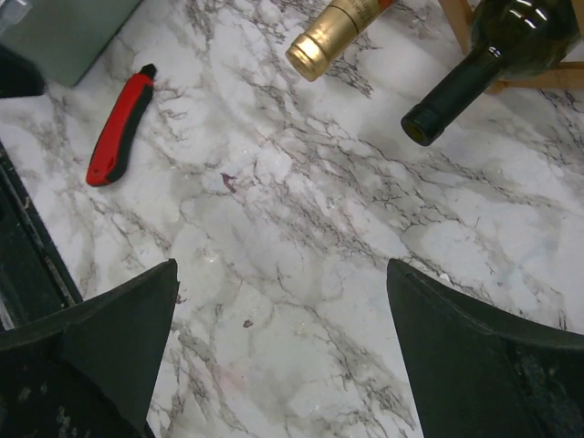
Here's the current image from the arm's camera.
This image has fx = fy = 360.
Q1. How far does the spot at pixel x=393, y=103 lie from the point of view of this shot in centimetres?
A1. The camera is 35.8 cm from the spot at pixel x=393, y=103.

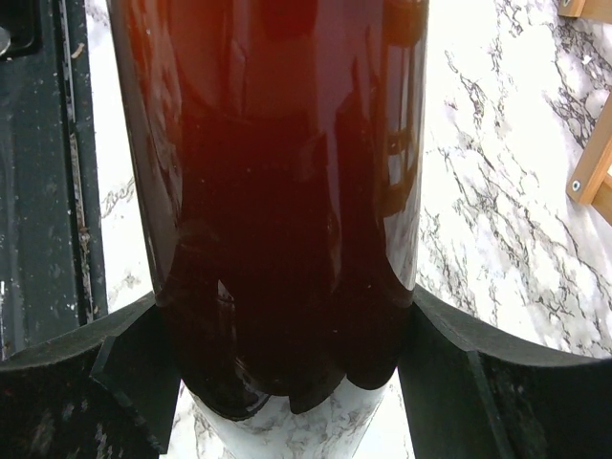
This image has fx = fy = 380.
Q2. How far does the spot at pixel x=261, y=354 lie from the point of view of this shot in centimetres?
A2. The camera is 8.5 cm from the spot at pixel x=261, y=354.

